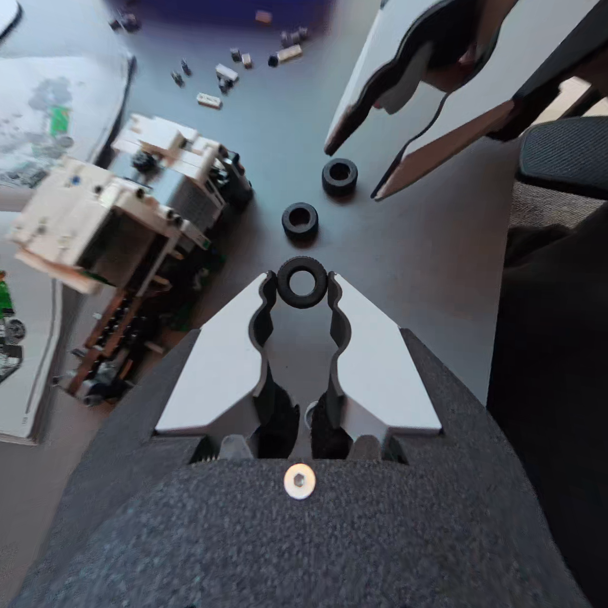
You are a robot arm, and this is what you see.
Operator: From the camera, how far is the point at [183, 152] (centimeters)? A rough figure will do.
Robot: 17 centimeters
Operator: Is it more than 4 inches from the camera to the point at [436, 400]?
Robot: No
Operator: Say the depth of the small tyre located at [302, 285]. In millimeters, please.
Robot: 209 millimeters
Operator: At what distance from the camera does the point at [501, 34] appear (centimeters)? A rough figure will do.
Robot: 11 centimeters
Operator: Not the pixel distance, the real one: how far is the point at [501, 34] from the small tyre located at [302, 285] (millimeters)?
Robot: 164 millimeters
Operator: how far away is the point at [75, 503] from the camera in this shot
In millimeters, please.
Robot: 50 millimeters
